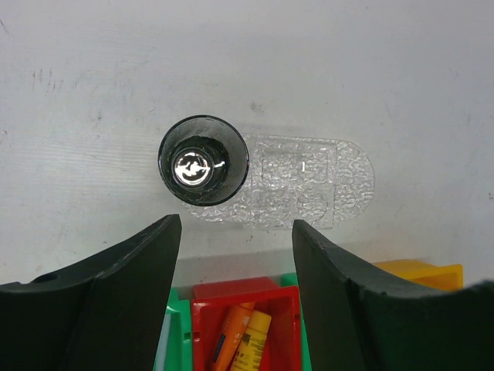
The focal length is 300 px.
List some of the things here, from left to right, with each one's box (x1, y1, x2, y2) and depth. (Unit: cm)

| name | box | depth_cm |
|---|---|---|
| dark glass cup | [158, 115, 249, 206] | 36.0 |
| green plastic bin | [164, 288, 193, 371] | 30.6 |
| clear plastic tray | [187, 134, 374, 229] | 43.2 |
| red plastic bin | [191, 277, 302, 371] | 30.9 |
| orange bottle | [210, 302, 255, 371] | 36.5 |
| yellow bottle | [230, 311, 272, 371] | 36.0 |
| yellow plastic bin | [374, 260, 463, 291] | 40.8 |

